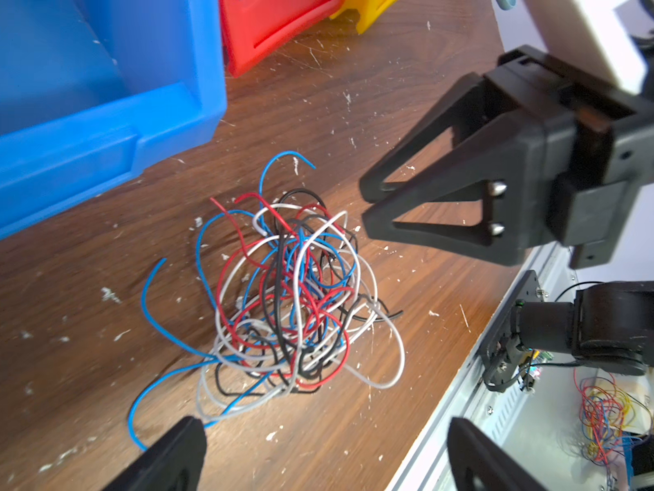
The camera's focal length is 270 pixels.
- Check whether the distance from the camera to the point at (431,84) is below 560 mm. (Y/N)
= Y
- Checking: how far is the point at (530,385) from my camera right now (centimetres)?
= 41
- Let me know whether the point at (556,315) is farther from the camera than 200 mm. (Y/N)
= Y
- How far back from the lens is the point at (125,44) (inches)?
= 5
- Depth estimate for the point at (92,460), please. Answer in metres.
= 0.12
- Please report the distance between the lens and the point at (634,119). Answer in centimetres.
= 9
